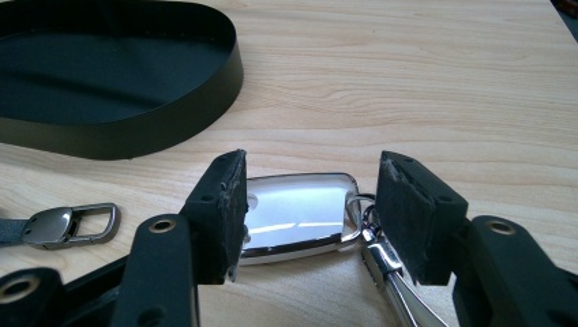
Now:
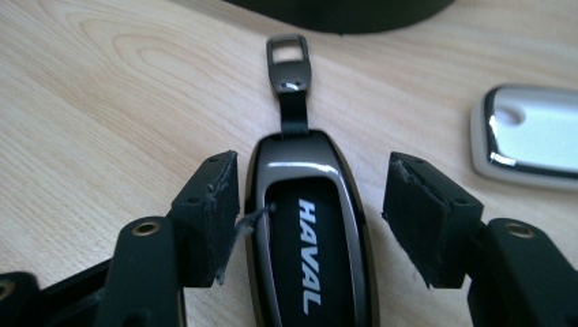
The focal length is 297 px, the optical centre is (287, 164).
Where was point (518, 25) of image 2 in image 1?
[274, 120]
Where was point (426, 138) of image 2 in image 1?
hidden
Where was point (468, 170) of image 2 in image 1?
hidden
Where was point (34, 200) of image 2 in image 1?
out of view
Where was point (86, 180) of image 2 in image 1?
out of view
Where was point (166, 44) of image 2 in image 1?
out of view
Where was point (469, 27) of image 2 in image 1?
[237, 129]
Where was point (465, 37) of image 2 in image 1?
[233, 138]
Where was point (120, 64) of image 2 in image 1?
out of view
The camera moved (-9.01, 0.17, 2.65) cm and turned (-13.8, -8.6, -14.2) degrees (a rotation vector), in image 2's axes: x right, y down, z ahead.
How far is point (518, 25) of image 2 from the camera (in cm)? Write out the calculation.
In image 1: (274, 120)
Lens distortion: small
Without the rotation = (274, 120) rotated by (13.8, 8.6, 14.2) degrees = (341, 46)
Shift in x = 341 - 518 = -177 px
Pixels from centre = 341 - 287 = 54 px
Depth = (focal length · move right - pixels from centre · move ahead) / shift = (297 · (-9.01) - 54 · 2.65) / (-177) = (-2675.97 - 143.1) / (-177) = -2819.07 / (-177) = 15.9 cm
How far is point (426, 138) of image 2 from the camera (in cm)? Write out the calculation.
In image 1: hidden, so can't triangulate
Depth ≈ 12.9 cm
